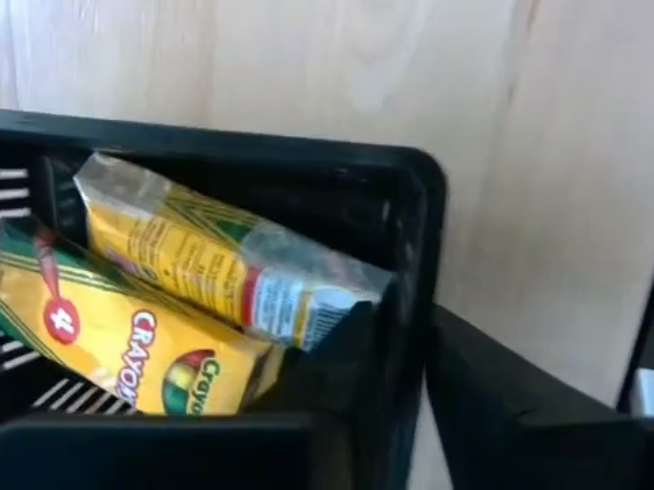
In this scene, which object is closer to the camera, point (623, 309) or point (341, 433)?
point (341, 433)

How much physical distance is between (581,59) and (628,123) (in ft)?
0.07

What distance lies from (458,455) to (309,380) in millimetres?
33

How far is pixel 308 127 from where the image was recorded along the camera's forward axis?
0.454 ft

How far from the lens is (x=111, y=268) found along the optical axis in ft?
0.44

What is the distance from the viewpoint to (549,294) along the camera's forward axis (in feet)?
0.42

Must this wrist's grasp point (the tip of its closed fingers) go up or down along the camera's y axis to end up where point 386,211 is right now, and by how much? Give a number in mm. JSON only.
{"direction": "up", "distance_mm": 30}

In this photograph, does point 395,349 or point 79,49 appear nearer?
point 395,349

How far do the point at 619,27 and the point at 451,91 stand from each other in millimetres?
45

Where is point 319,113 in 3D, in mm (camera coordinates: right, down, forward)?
(-2, -40, 137)

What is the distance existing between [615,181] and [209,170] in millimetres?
118

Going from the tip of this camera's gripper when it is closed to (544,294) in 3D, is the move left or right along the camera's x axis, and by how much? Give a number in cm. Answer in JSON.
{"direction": "right", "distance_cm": 4.9}

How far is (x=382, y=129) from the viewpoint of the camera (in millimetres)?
133

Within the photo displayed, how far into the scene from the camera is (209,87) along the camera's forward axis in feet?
0.47

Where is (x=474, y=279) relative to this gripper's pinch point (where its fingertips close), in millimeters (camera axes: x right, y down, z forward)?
(29, -9, 26)

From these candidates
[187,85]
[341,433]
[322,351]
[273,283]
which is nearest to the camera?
[341,433]

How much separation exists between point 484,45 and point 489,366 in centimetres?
9.3

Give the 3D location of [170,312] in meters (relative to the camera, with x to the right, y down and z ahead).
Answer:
(-0.044, 0.019, 0.126)

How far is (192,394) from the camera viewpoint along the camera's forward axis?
125 millimetres

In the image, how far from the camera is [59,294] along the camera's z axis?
13.7 centimetres

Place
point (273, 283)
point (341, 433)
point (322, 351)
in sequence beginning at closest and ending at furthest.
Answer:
1. point (341, 433)
2. point (322, 351)
3. point (273, 283)

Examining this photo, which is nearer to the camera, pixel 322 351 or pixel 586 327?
pixel 322 351

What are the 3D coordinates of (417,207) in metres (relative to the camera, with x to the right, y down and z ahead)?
(0.017, -0.007, 0.081)

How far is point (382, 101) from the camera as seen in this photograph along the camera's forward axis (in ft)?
0.43

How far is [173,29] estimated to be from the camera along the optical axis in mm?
143

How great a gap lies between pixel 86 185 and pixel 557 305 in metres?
0.14

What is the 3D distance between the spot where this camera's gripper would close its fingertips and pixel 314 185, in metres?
0.05
